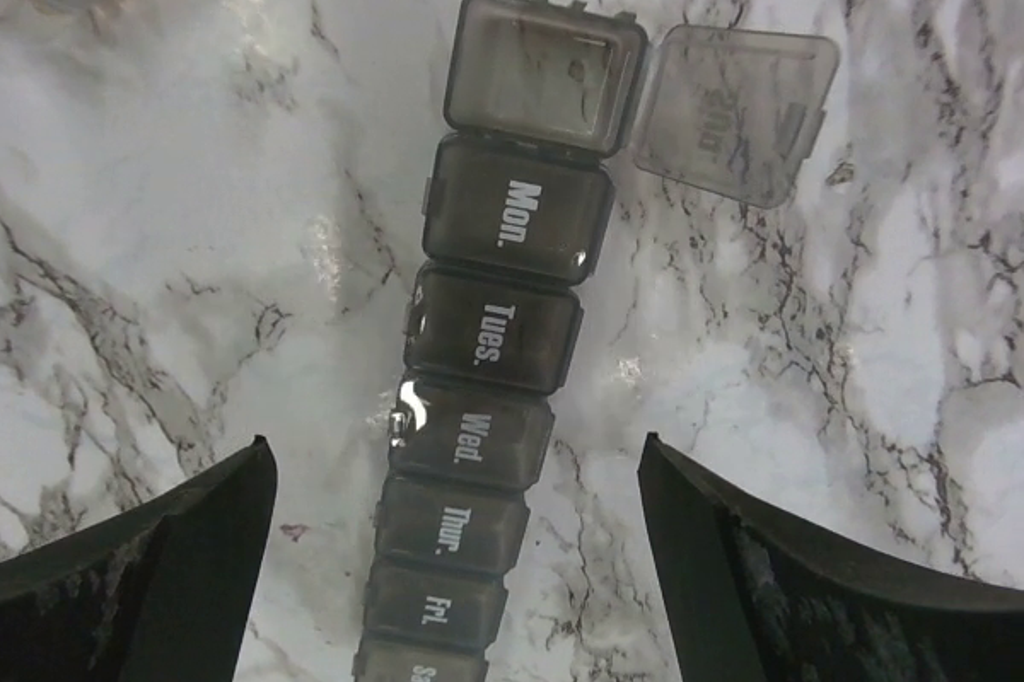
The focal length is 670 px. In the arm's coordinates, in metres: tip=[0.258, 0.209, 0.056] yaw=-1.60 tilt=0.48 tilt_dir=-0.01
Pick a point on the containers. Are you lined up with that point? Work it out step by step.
Containers: at (483, 420)
Going straight down, the gripper lands at: (458, 421)
Offset right in the image: about 0.006 m
Offset up in the image: about 0.000 m
Image right, in the arm's axes = (cos(yaw), sin(yaw)) = (cos(-1.60), sin(-1.60)) = (-0.029, -1.000)
Image up, in the arm's axes = (-sin(yaw), cos(yaw)) = (1.000, -0.029)
Move = offset right * image right + offset up * image up = 0.006 * (-0.029, -1.000) + 0.000 * (1.000, -0.029) = (0.000, -0.006) m
Target = tip + move = (0.258, 0.209) + (0.000, -0.006) = (0.258, 0.203) m
Distance to move = sqrt(0.000^2 + (-0.006)^2) = 0.006 m
Lined up (within 0.02 m)? 0.006 < 0.02, so yes
